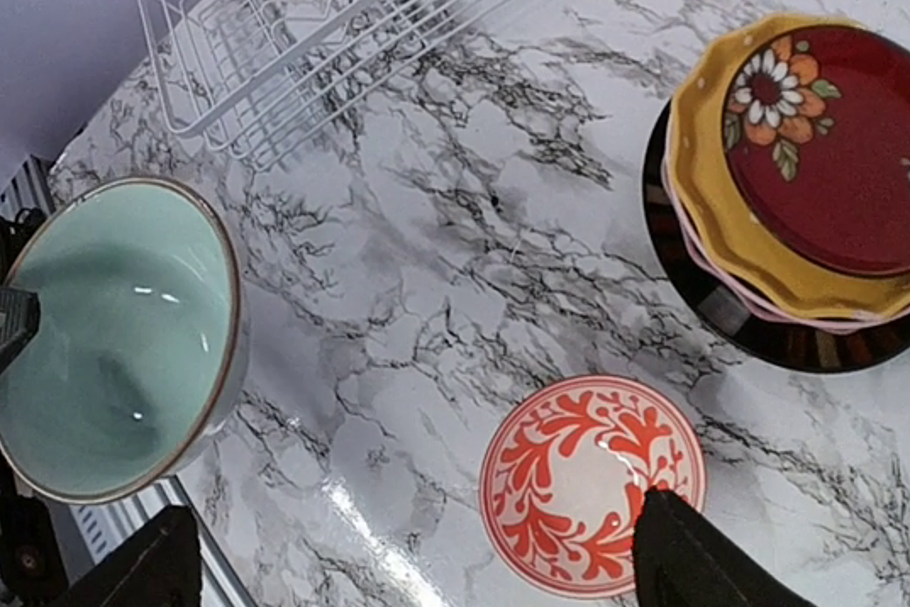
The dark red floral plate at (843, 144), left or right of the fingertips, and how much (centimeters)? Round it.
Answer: 24 cm to the right
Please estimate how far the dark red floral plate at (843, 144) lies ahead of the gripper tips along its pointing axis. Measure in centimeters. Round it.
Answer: approximately 20 cm
